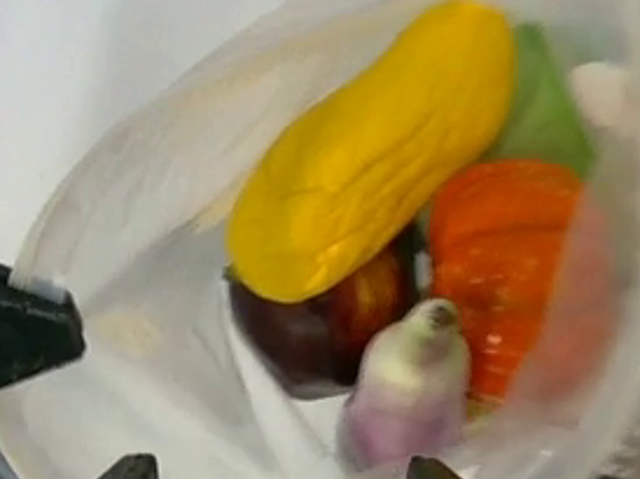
(1) Which is the more faraway one, the long yellow fruit seen at (370, 146) or pixel (442, 304)?
Solution: The long yellow fruit seen at (370, 146)
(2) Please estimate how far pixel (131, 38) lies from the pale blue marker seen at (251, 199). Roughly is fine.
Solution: Can't see any pale blue marker
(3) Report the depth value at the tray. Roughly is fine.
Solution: Not in the image
(4) Tell me the distance from the viewpoint to the pale purple bulb. Roughly is fine.
Solution: 25 cm
